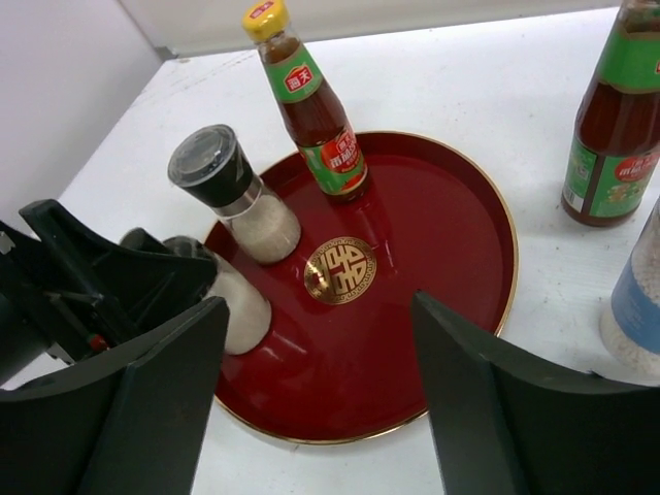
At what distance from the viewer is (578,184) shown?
0.291 meters

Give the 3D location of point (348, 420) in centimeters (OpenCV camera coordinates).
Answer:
(1.2, 12.7, 30.3)

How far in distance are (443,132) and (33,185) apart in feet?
2.160

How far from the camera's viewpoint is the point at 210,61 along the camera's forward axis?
0.691m

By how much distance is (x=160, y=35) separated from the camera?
774mm

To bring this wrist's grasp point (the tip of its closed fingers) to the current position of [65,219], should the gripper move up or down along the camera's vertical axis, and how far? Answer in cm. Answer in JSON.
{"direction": "up", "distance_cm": 3.5}

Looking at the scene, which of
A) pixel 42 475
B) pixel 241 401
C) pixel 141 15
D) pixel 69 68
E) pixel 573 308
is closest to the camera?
pixel 42 475

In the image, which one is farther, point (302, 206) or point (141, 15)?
point (141, 15)

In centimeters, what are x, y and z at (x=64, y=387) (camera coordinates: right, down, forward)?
(-4.6, 2.4, 7.0)

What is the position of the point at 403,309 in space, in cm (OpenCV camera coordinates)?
(5.9, 4.8, 33.4)

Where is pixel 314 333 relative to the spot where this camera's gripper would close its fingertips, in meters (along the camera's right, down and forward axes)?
(-0.010, 0.052, 0.202)

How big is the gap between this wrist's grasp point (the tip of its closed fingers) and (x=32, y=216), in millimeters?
142

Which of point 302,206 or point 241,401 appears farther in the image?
point 302,206

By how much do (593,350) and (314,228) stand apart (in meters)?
0.257

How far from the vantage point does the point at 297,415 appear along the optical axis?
31.9cm

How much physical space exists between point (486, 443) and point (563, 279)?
0.881ft

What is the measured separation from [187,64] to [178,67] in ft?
0.057

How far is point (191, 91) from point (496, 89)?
1.567ft

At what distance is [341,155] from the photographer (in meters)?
0.361

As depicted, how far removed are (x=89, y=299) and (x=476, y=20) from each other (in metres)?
0.552

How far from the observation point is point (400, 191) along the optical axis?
39.8 cm

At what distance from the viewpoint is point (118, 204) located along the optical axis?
1.863 ft

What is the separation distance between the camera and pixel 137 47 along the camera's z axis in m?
0.788

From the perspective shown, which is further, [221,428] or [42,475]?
[221,428]

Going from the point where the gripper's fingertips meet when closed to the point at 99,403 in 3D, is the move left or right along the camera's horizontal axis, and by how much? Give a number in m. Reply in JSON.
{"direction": "left", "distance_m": 0.036}

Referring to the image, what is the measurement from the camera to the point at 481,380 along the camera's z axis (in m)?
0.081

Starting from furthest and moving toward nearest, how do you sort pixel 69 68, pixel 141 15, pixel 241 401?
pixel 141 15
pixel 69 68
pixel 241 401
